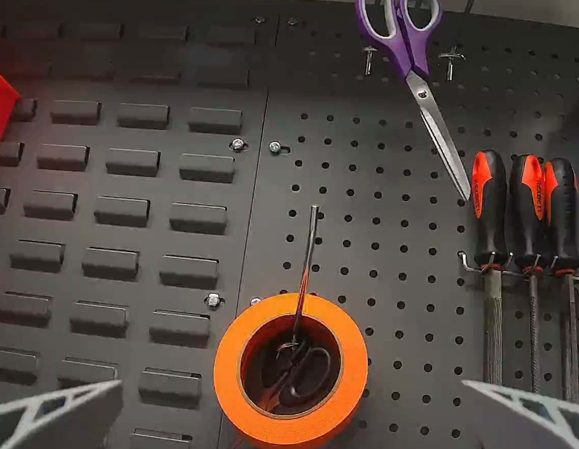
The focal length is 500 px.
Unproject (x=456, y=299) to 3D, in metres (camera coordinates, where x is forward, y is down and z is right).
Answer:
(0.422, 0.064, 0.144)

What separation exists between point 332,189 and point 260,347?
162 millimetres

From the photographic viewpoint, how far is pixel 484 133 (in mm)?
474

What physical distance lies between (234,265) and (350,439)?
177 millimetres

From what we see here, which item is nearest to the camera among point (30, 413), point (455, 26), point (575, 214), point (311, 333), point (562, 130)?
point (30, 413)

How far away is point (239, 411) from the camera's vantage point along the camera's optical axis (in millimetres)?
342

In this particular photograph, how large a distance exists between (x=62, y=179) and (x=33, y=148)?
5.2cm

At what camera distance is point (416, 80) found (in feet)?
1.30

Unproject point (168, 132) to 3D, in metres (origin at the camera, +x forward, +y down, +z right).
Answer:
(0.490, -0.091, -0.119)

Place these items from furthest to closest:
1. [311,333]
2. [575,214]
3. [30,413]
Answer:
[575,214] > [311,333] > [30,413]

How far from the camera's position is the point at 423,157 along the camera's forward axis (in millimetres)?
470

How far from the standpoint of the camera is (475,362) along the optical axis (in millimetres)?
403

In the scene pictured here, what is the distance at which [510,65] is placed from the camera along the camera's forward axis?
1.647ft

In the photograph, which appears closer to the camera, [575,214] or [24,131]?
[575,214]

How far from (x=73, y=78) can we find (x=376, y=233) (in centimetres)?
35.3

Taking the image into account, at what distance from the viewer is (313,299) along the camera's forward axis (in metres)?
0.39

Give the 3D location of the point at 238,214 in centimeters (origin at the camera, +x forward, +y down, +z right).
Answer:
(45.8, -1.0, -4.8)

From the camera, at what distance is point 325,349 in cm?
37.7

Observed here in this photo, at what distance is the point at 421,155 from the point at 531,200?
10.8cm

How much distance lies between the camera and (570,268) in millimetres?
399

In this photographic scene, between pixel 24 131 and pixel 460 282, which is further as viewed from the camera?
pixel 24 131

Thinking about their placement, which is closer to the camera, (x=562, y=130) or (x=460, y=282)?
(x=460, y=282)

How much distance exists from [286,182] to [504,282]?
0.21 metres
